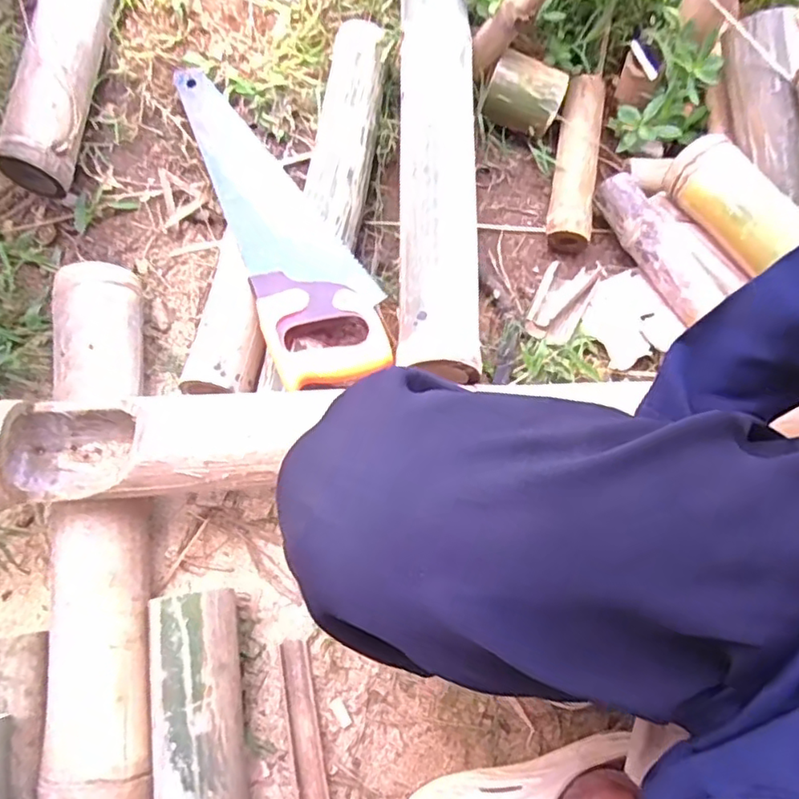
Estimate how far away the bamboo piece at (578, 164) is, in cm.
78.0
